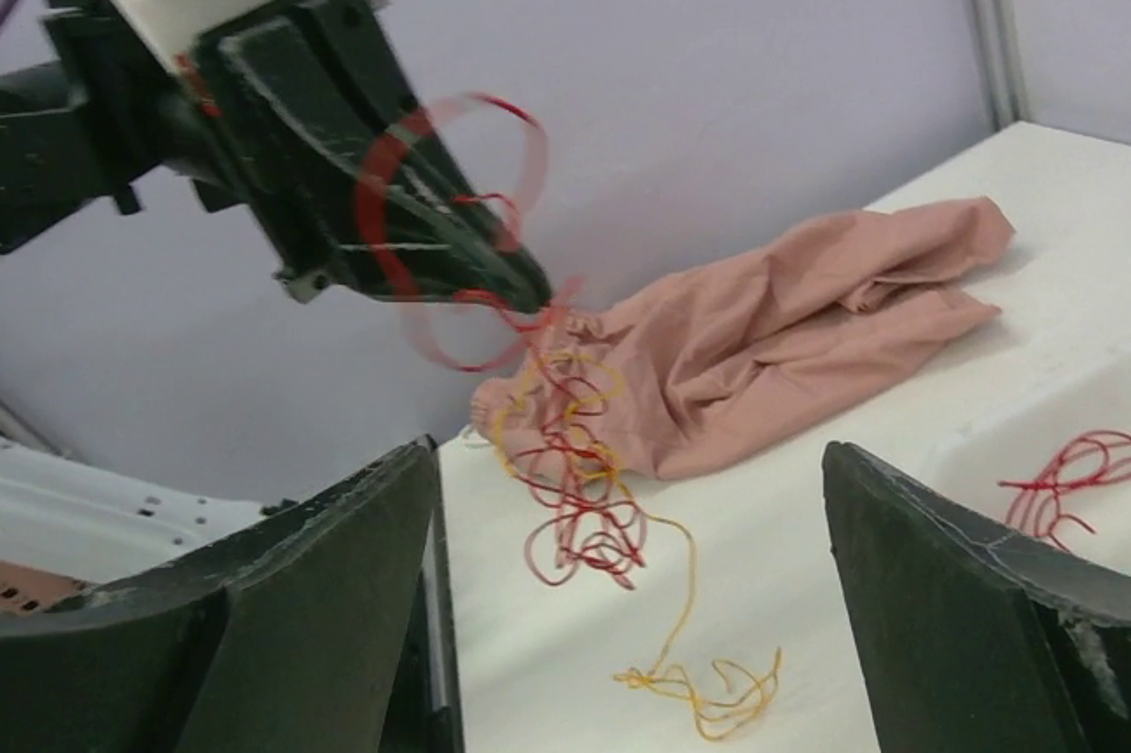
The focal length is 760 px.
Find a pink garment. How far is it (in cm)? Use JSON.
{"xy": [766, 338], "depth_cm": 64.6}
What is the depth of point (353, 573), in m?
0.11
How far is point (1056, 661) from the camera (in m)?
0.07
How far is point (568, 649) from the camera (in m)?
0.50
